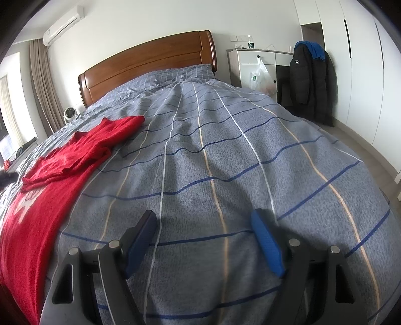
Give me the direct distance from the bed at (x=225, y=155) to pixel (x=163, y=56). No need to be exact. Answer: 1838 millimeters
For this image, is the brown headboard at (x=150, y=62) less than 2000 millimeters away from the camera? Write 1 for yes and 0 for no. Answer: 1
Who is nearer to the camera, pixel (x=109, y=188) or pixel (x=175, y=136)? Answer: Pixel (x=109, y=188)
